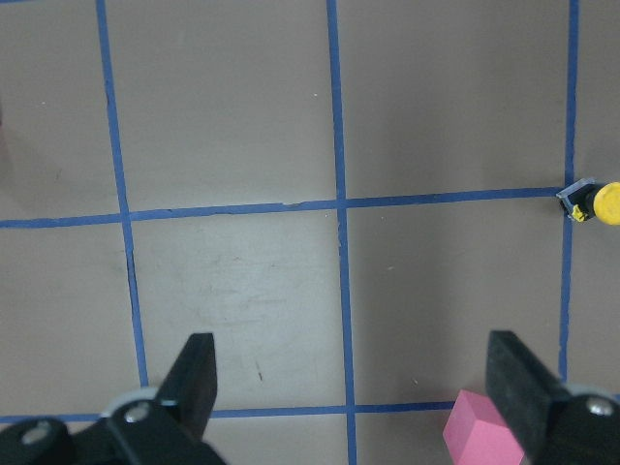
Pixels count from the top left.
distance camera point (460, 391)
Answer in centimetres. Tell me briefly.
Around 51.0cm.
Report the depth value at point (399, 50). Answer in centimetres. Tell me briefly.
Somewhere near 45.9cm.
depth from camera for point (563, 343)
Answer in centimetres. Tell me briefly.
About 49.8cm from the camera.
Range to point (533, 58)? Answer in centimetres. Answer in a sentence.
Point (533, 58) sits about 45.6cm away.
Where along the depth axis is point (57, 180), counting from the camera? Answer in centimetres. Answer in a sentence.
I'd say 49.2cm.
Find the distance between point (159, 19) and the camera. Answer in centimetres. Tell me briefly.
About 46.3cm.
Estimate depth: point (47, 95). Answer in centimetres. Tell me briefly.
Depth: 47.9cm.
